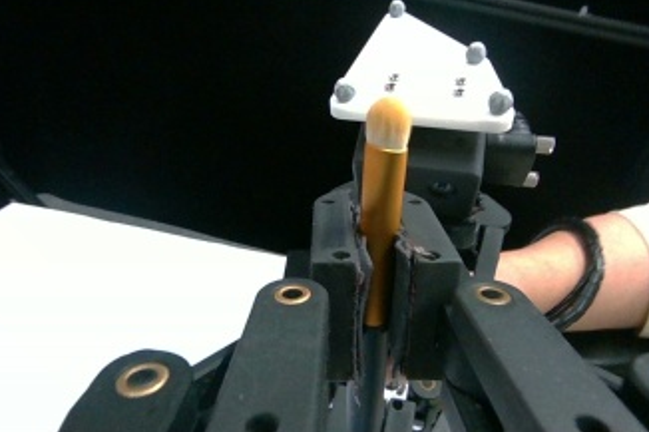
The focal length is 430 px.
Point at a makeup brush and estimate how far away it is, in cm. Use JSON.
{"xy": [389, 118], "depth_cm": 8.2}
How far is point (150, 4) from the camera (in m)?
1.14
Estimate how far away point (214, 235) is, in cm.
142.2
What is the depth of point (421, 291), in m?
0.08
